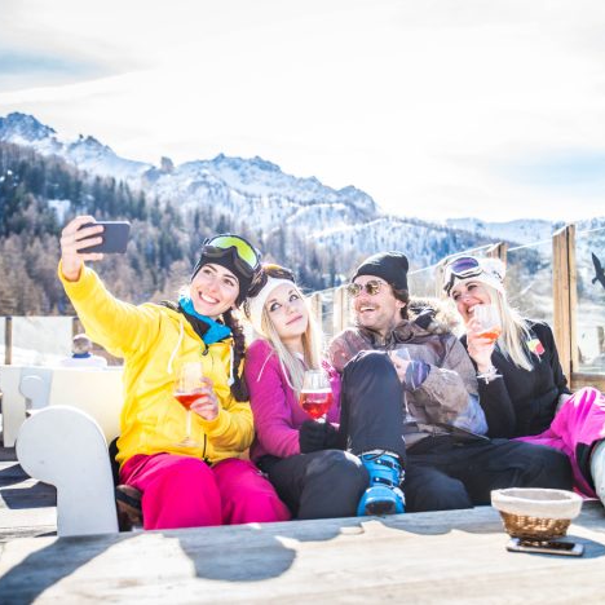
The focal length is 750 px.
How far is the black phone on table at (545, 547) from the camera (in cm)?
168.8
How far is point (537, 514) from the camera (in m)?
1.72
